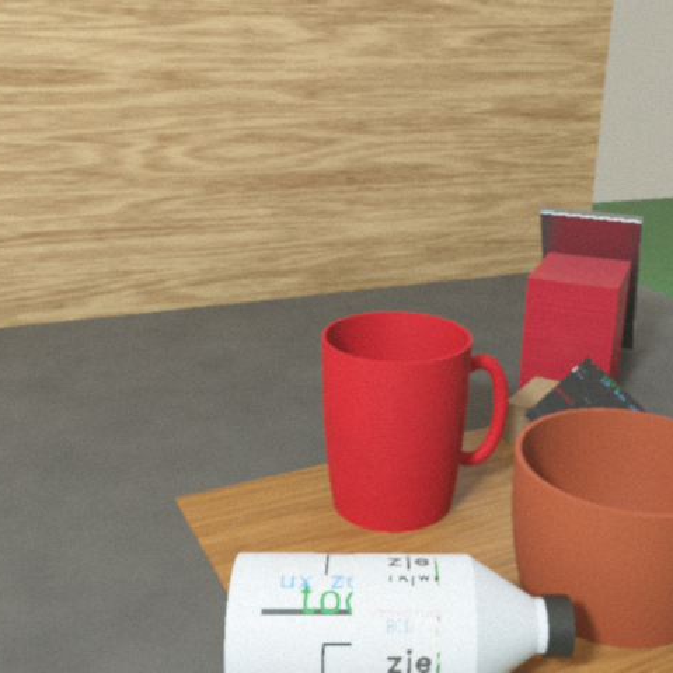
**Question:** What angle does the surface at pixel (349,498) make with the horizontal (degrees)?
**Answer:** 83

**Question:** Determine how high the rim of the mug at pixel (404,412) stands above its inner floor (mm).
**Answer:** 118

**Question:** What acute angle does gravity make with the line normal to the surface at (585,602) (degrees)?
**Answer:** 82

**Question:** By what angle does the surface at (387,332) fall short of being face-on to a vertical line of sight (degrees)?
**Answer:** 90

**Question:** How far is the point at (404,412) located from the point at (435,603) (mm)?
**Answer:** 149

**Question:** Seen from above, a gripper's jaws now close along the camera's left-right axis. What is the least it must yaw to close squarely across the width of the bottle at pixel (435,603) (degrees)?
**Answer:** 87

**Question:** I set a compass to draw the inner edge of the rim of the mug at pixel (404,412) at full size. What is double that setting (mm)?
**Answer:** 92

